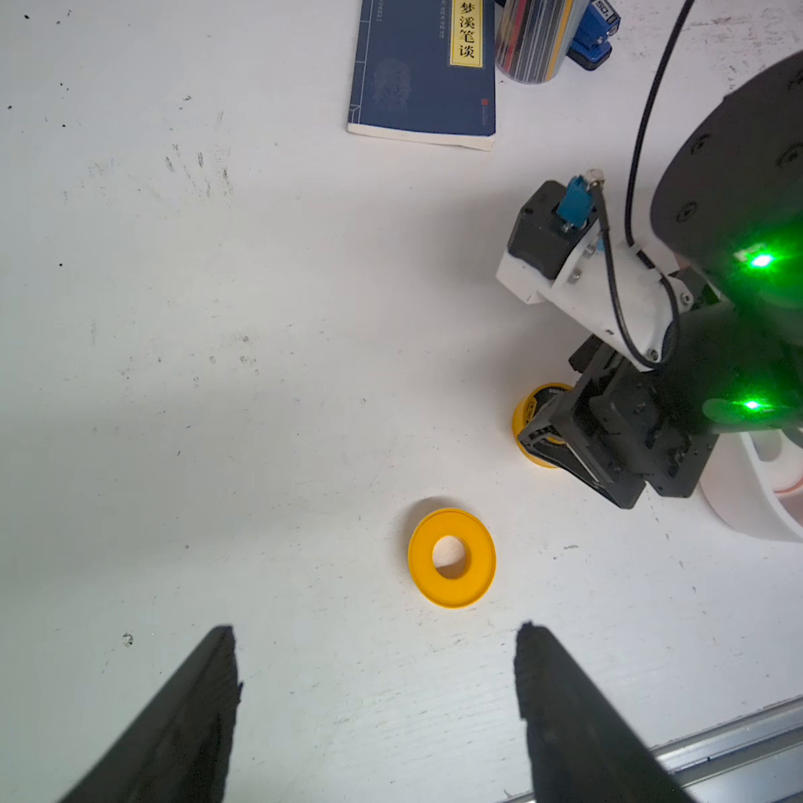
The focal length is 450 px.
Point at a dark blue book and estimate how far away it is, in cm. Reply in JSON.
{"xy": [423, 56], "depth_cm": 41.7}
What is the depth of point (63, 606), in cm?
27.7
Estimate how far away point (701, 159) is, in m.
0.151
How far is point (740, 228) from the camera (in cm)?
12.6
